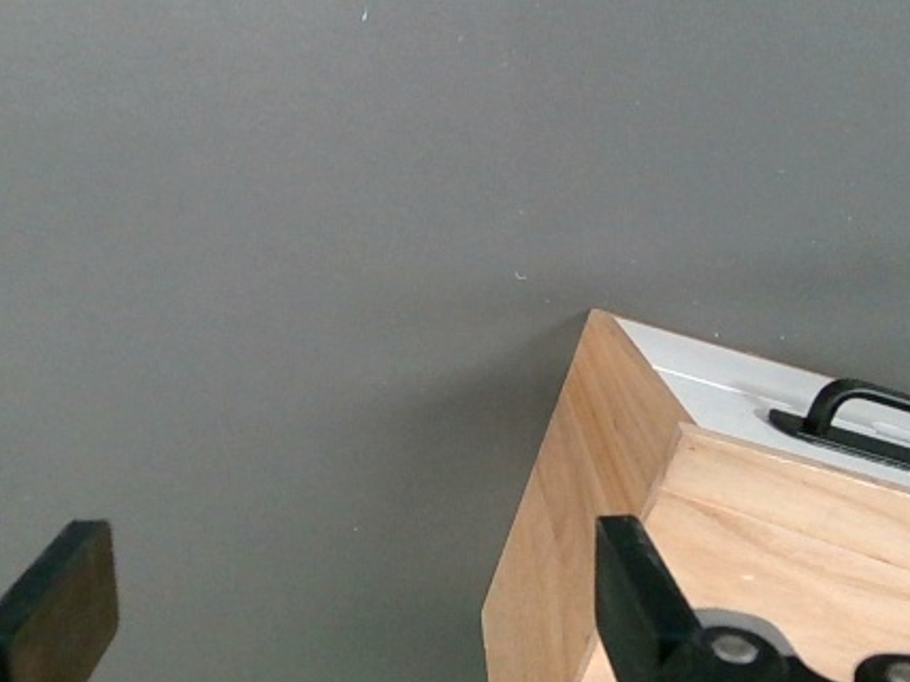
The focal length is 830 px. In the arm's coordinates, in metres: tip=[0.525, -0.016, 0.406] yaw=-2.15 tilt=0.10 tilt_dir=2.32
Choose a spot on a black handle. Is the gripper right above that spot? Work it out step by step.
Black handle: pixel (813, 427)
Spot straight below the gripper: (409, 239)
Gap right in the picture ≈ 0.213 m
Gap up in the picture ≈ -0.076 m
Picture right, in the arm's axes = (cos(yaw), sin(yaw)) = (cos(-2.15), sin(-2.15)) = (-0.547, -0.837)
Picture up, in the arm's axes = (-sin(yaw), cos(yaw)) = (0.837, -0.547)
Move = gap right × picture right + gap up × picture up = 0.213 × (-0.547, -0.837) + (-0.076) × (0.837, -0.547) = (-0.180, -0.137) m
Goal = tip + move = (0.525, -0.016) + (-0.180, -0.137) = (0.345, -0.153) m
Distance to move = √((-0.180)² + (-0.137)²) = 0.226 m
Lined up (within 0.02 m)? 0.226 ≥ 0.02, so no
